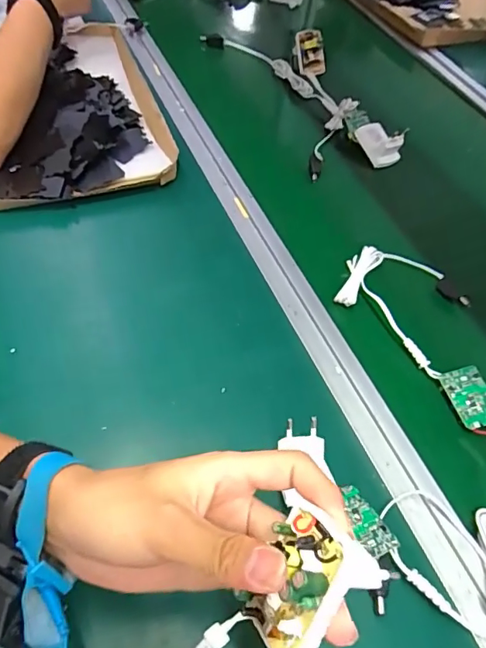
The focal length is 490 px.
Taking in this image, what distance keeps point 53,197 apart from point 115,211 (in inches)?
2.68

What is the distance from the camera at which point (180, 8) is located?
39.37 inches

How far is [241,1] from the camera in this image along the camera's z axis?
98.8cm

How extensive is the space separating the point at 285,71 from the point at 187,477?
72.2 cm

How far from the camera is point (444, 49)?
910mm

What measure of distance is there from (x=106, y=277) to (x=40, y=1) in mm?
369

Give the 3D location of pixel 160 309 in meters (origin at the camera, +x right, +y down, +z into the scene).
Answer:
(-0.083, -0.011, 0.482)

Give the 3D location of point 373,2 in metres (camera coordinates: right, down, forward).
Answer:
(0.243, -0.603, 1.008)

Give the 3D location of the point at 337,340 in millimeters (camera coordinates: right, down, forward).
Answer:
(88, 20, 478)

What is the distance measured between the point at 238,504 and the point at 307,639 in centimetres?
6.3

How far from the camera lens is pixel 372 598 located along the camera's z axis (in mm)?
331

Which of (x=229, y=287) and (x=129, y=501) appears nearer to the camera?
(x=129, y=501)

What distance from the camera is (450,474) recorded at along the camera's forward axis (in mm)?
461

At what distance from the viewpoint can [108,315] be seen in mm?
475

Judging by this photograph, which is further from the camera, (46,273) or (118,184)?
(118,184)

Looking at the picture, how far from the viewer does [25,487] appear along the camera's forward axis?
23.8 centimetres

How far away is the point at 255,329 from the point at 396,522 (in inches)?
8.09

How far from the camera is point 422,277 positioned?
0.546 m

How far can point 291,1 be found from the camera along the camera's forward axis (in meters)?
0.953

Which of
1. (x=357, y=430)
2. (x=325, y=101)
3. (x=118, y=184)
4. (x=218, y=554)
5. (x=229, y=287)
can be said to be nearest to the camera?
(x=218, y=554)

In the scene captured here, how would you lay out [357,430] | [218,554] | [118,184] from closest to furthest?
[218,554] < [357,430] < [118,184]

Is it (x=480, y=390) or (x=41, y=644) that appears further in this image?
(x=480, y=390)

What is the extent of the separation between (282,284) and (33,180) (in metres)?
0.303
